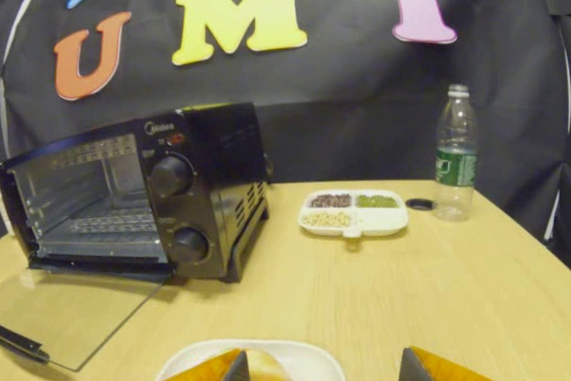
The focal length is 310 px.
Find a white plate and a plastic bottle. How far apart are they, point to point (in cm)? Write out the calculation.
White plate: at (375, 220), depth ~ 41.5 cm
Plastic bottle: at (458, 123), depth ~ 35.3 cm
Offset across the image ~ 18.4 cm
Depth offset = 41.5 - 35.3 = 6.2 cm
Straight-line distance = sqrt(offset across the image**2 + depth offset**2) = sqrt(18.4**2 + 6.2**2) = 19.4 cm
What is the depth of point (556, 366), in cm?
16.6
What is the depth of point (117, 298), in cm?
29.1
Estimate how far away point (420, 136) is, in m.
0.683
